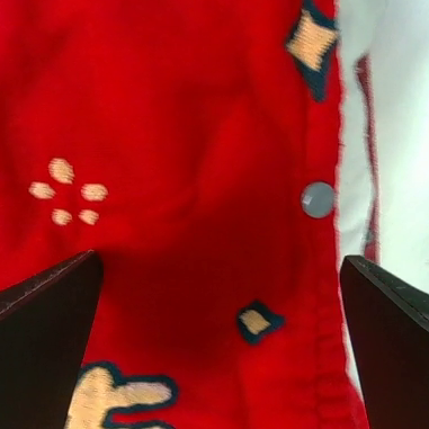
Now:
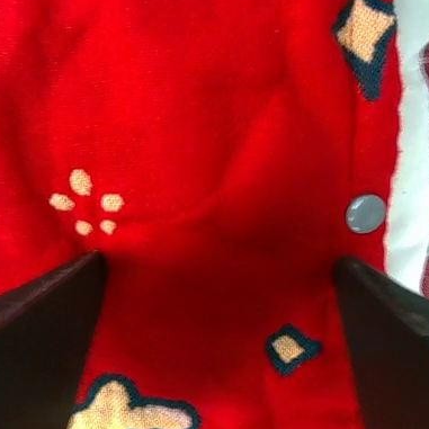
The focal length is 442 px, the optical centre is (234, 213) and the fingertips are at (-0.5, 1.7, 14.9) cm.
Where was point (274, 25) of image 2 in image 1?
[236, 38]
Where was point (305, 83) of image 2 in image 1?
[261, 87]
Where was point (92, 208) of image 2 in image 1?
[73, 197]
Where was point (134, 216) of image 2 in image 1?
[116, 206]
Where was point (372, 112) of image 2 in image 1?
[319, 112]
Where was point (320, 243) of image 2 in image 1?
[281, 227]
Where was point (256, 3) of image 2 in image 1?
[221, 19]
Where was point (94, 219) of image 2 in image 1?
[74, 207]
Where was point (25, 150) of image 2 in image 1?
[8, 141]
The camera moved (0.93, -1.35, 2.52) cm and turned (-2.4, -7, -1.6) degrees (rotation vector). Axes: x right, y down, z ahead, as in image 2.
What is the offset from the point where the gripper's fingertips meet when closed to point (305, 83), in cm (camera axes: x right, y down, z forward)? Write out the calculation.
Match in image 1: (261, 87)
Lens distortion: small
Without the rotation = (261, 87) rotated by (2.4, 7, 1.6) degrees = (321, 66)
Parallax in y = 66 - 83 = -17 px
Pixels from centre = 66 - 213 = -147 px
Depth = (focal length · move down - pixels from centre · move ahead) / parallax = (442 · (-1.35) - (-147) · 2.52) / (-17) = (-596.7 - (-370.44)) / (-17) = -226.26 / (-17) = 13.3 cm
Right of the camera = (x - centre x) · depth / focal length = (305 - 234) · 13.3 / 442 = 2.1 cm
Down from the camera = (y - centre y) · depth / focal length = (83 - 213) · 13.3 / 442 = -3.9 cm
From the fingertips = (right, down, depth) - fingertips = (2.1, -3.9, 13.3) - (-0.5, 1.7, 14.9) = (2.6, -5.6, -1.6) cm
Between the fingers? no
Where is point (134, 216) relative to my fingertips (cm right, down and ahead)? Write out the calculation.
Match in image 1: (116, 206)
Lens distortion: small
Without the rotation = (116, 206) rotated by (2.4, 7, 1.6) degrees = (173, 185)
Parallax in x = 173 - 134 = 39 px
Pixels from centre = 173 - 234 = -61 px
Depth = (focal length · move right - pixels from centre · move ahead) / parallax = (442 · 0.93 - (-61) · 2.52) / 39 = (411.06 - (-153.72)) / 39 = 564.78 / 39 = 14.5 cm
Right of the camera = (x - centre x) · depth / focal length = (134 - 234) · 14.5 / 442 = -3.3 cm
Down from the camera = (y - centre y) · depth / focal length = (216 - 213) · 14.5 / 442 = 0.1 cm
From the fingertips = (right, down, depth) - fingertips = (-3.3, 0.1, 14.5) - (-0.5, 1.7, 14.9) = (-2.8, -1.6, -0.4) cm
Between the fingers? maybe
